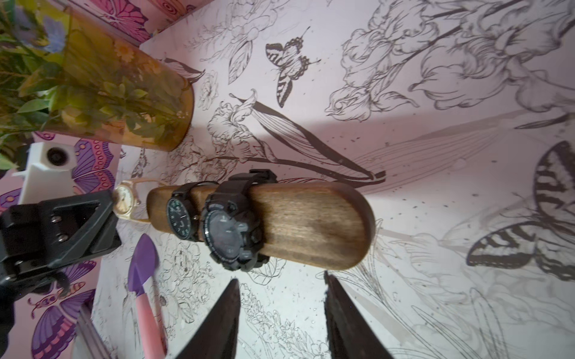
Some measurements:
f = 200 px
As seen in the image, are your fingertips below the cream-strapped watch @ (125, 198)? Yes.
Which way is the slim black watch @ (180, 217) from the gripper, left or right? Left.
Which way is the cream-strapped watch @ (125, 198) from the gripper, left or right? Left.
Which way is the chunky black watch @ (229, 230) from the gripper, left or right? Left.
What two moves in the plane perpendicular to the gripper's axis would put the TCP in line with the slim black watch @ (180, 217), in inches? Left: 3.7 in and down: 1.0 in.
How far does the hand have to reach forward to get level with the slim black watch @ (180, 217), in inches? 3.4 in.
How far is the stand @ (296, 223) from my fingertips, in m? 0.042 m.
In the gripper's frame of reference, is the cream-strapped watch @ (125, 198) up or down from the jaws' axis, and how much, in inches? Down: 1.2 in.
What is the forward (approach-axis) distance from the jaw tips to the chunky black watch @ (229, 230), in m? 0.047 m.
